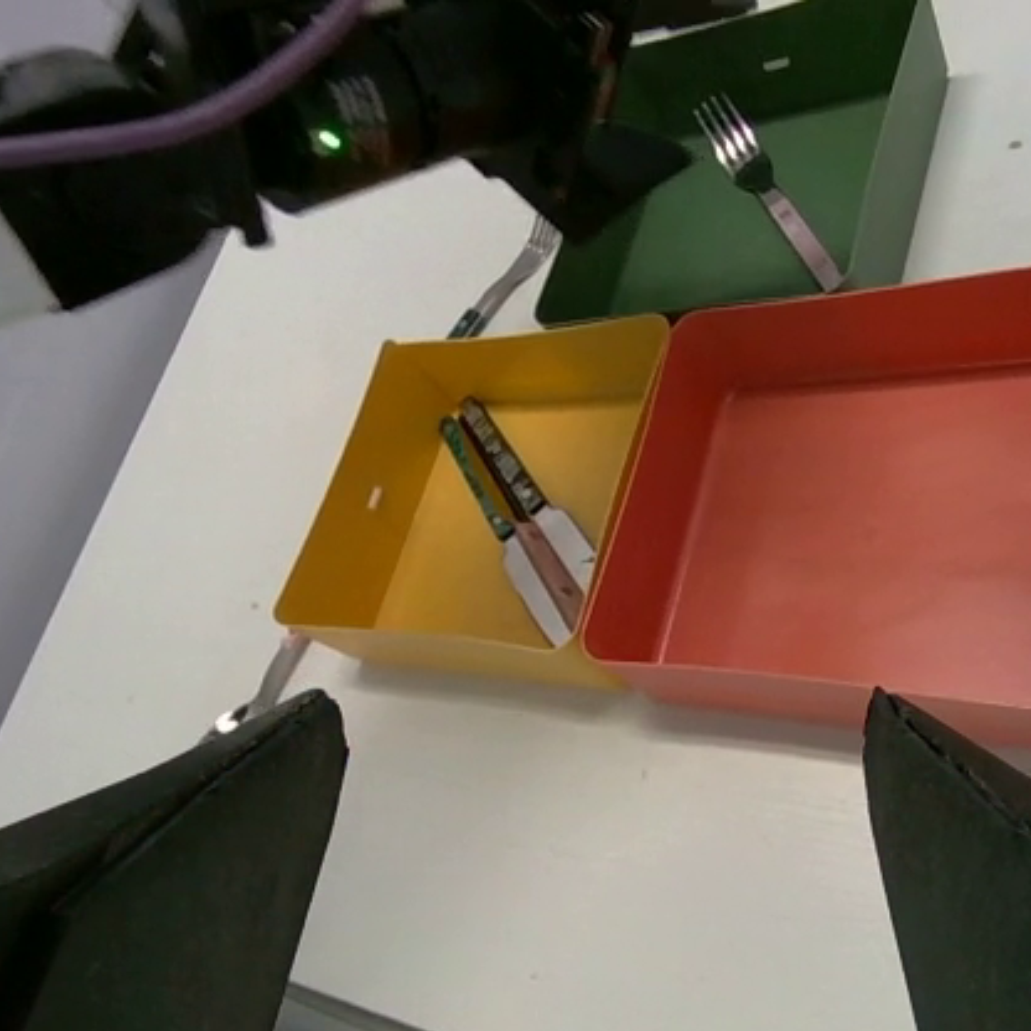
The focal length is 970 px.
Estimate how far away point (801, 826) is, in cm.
40.4
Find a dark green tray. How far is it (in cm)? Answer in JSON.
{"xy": [848, 112], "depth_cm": 55.5}
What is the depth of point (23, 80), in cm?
28.5
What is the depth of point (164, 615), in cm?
69.4
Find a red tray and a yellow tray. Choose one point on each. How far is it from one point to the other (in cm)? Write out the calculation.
Red tray: at (871, 469), depth ≈ 45.3 cm
Yellow tray: at (397, 581), depth ≈ 58.4 cm
Difference across the image ≈ 25.9 cm
Depth difference = 58.4 - 45.3 = 13.1 cm
Distance = √(difference across the image² + depth difference²) = √(25.9² + 13.1²) = 29.0 cm
